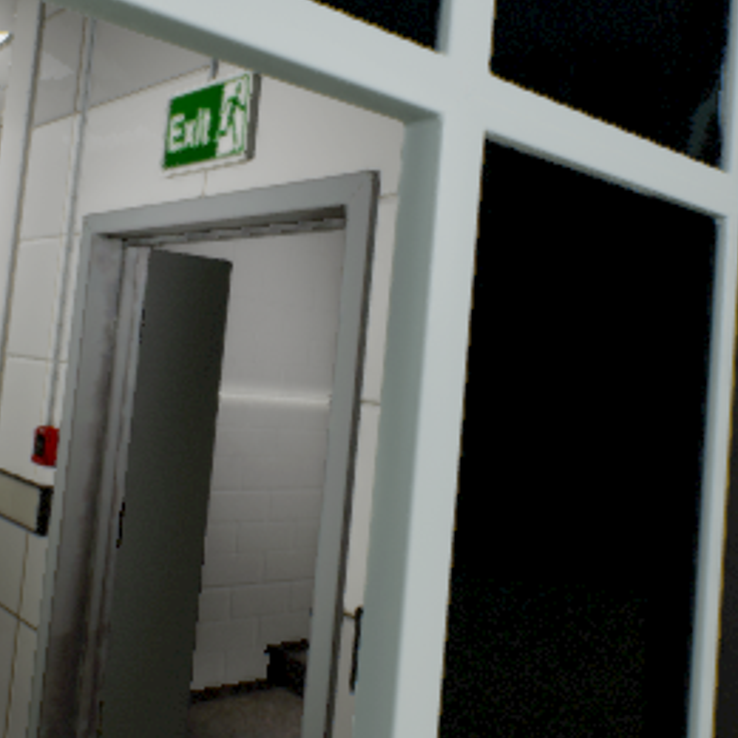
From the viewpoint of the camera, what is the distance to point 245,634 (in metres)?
4.90

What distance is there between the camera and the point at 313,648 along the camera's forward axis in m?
2.24

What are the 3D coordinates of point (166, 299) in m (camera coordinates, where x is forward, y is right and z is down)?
(3.48, -0.81, -0.28)

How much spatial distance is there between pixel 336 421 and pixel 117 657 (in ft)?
5.83

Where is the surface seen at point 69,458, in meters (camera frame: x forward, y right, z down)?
(3.24, -1.11, 0.32)

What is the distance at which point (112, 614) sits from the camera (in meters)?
3.42

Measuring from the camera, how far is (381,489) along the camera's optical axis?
1094mm

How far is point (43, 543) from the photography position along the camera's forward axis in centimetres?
337

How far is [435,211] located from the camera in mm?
1062

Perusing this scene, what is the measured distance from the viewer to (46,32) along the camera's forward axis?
375 cm

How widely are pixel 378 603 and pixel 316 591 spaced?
47.3 inches

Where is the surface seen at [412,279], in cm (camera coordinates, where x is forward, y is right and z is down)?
(108, 4, -11)

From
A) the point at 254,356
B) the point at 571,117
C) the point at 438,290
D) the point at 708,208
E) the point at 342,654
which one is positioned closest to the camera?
the point at 438,290

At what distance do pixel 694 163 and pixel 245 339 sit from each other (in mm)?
3511

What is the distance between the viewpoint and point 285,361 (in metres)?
4.97

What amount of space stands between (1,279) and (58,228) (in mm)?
507

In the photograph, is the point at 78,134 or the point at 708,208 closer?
the point at 708,208

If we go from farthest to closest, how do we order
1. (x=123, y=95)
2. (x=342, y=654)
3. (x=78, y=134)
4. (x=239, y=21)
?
1. (x=78, y=134)
2. (x=123, y=95)
3. (x=342, y=654)
4. (x=239, y=21)

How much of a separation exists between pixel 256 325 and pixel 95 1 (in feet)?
13.4

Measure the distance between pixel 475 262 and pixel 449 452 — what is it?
0.79 ft

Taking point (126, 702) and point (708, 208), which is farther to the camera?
point (126, 702)

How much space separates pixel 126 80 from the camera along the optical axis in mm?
3189

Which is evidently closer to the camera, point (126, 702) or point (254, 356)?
point (126, 702)
